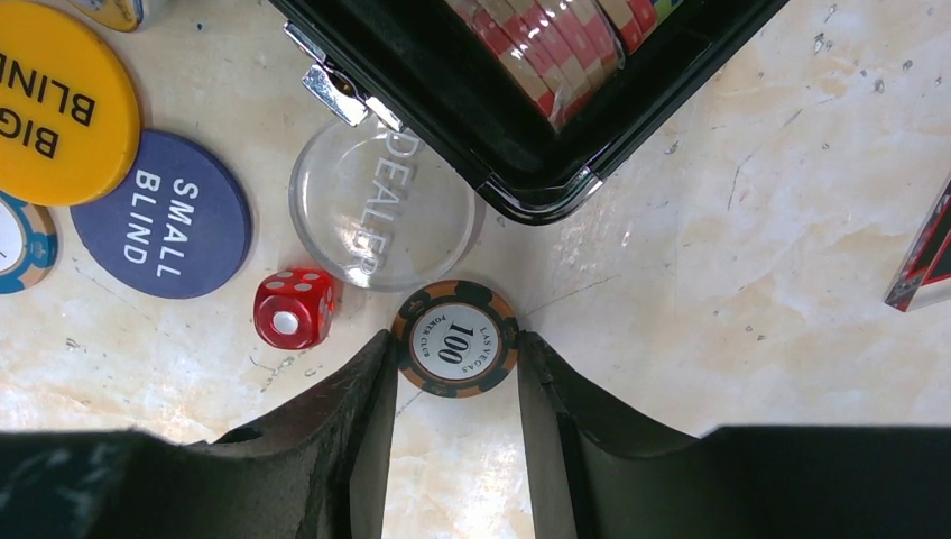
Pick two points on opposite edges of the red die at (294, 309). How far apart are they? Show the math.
True size: about 2.3 cm
Opposite edges: (294, 270), (294, 349)
Size in pixels = 349 - 270 = 79 px
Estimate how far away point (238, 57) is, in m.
0.121
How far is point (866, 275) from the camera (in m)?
0.145
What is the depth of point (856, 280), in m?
0.146
